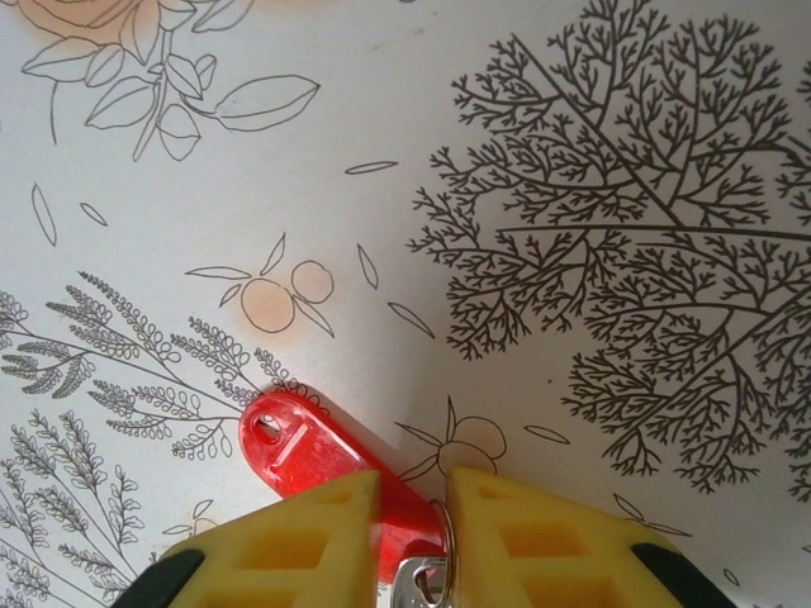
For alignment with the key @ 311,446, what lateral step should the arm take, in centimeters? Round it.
left 2
